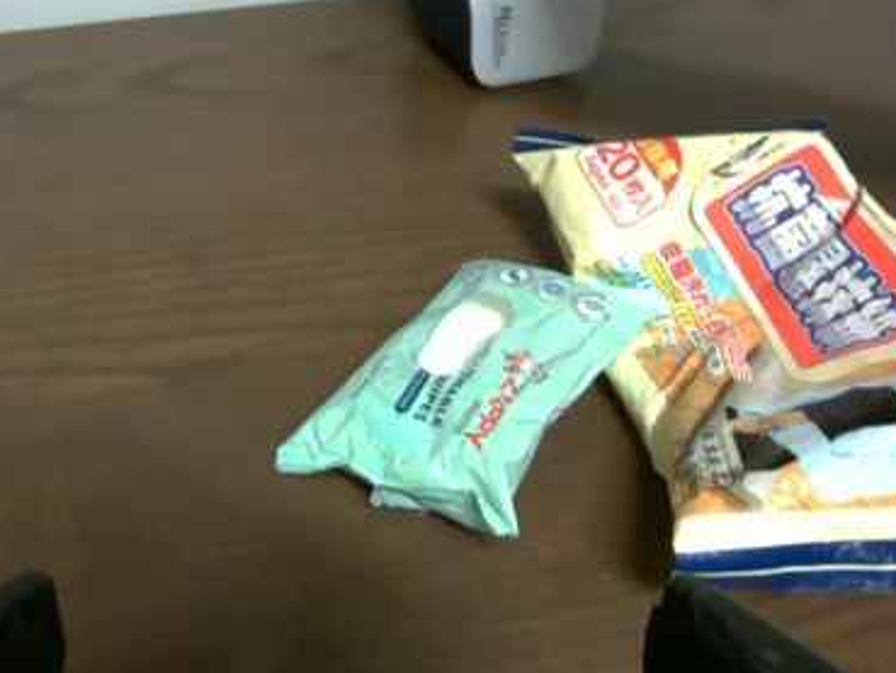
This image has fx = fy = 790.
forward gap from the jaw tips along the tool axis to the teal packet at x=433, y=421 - 13.6 cm
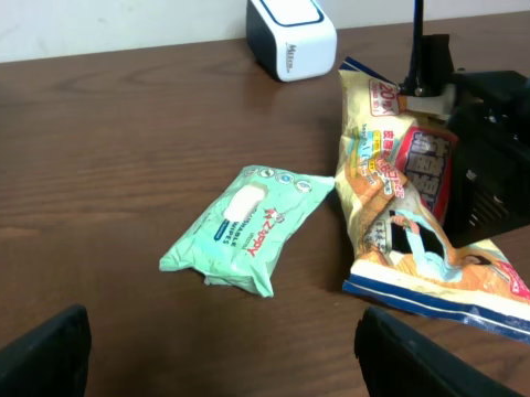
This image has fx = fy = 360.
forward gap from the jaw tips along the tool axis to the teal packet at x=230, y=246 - 13.5 cm
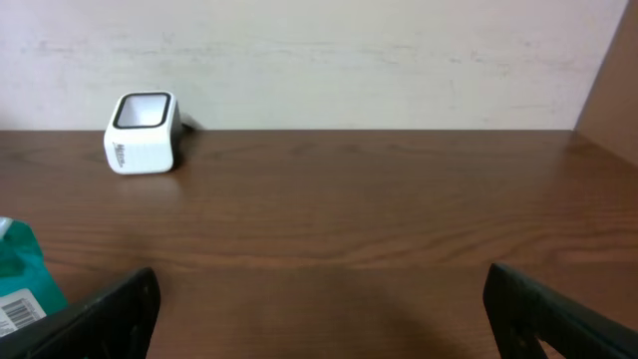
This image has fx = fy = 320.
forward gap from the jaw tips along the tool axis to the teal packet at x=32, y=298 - 6.6 cm
